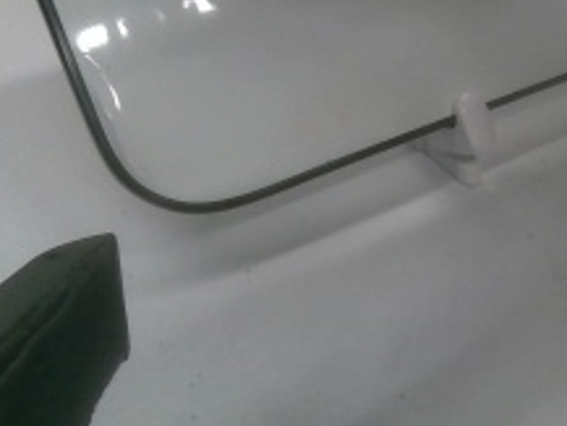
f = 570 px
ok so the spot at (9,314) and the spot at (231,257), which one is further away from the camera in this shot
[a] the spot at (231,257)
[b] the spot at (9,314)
a
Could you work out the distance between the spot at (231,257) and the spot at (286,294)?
2.5 cm
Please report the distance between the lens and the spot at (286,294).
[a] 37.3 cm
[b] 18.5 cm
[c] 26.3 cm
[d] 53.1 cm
b
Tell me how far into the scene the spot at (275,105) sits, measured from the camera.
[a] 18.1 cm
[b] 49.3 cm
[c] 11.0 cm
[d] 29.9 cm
a
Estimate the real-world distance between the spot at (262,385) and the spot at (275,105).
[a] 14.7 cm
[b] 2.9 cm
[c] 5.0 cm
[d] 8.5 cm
d
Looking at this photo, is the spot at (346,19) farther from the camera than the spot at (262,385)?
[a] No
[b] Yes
b
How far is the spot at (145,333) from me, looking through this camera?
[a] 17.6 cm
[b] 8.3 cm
a
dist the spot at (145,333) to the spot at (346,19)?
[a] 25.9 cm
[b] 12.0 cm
b
